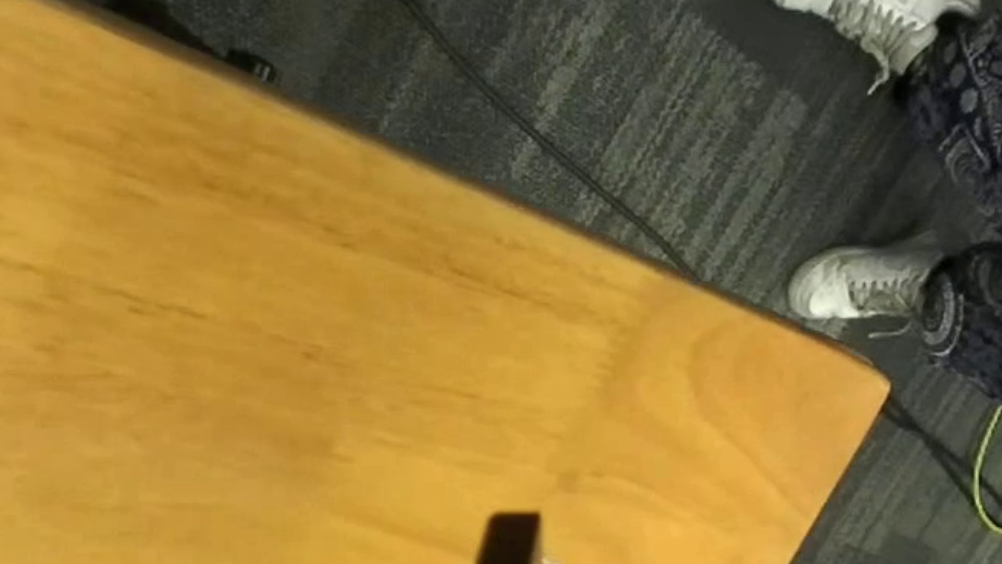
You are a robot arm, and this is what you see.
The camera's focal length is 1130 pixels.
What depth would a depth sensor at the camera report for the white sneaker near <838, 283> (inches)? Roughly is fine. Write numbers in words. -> Fifty-eight inches.
